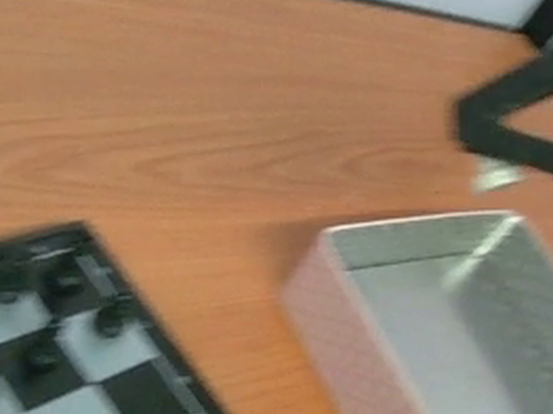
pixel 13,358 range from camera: 0.336 metres
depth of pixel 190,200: 0.465 metres
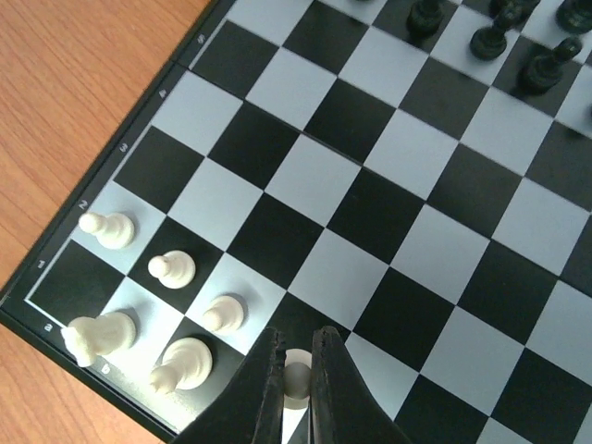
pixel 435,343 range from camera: 0.147 metres
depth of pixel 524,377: 0.144 metres
